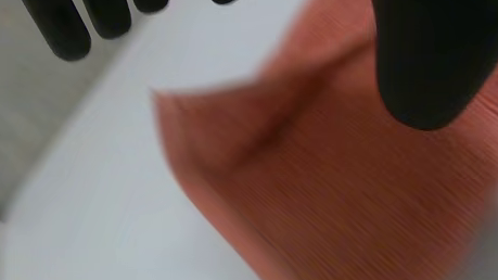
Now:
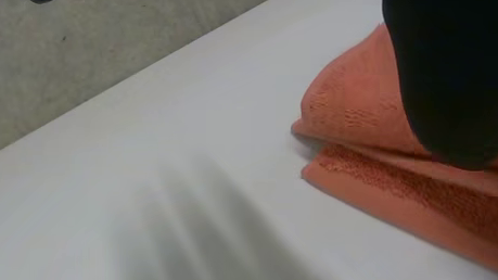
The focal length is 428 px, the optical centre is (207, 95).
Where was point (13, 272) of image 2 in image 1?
[156, 200]
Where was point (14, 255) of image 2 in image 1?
[147, 187]
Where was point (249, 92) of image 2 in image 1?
out of view
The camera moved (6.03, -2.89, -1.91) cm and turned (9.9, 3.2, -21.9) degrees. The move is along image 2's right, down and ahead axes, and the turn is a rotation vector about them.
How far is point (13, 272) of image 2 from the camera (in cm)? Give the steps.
In image 1: (156, 200)
Lens distortion: small
With the camera's turn undone = (156, 200) rotated by (-9.9, -3.2, 21.9) degrees = (76, 249)
Shift in x = 76 - 13 = 63 px
Pixels from centre = 76 - 207 = -131 px
Depth = (focal length * move right - pixels from centre * move ahead) / shift = (428 * 6.03 - (-131) * (-1.91)) / 63 = (2580.84 - 250.21) / 63 = 2330.63 / 63 = 37.0 cm
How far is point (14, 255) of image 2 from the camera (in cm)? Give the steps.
In image 1: (147, 187)
Lens distortion: small
With the camera's turn undone = (147, 187) rotated by (-9.9, -3.2, 21.9) degrees = (73, 232)
Shift in x = 73 - 14 = 59 px
Pixels from centre = 73 - 207 = -134 px
Depth = (focal length * move right - pixels from centre * move ahead) / shift = (428 * 6.03 - (-134) * (-1.91)) / 59 = (2580.84 - 255.94) / 59 = 2324.9 / 59 = 39.4 cm
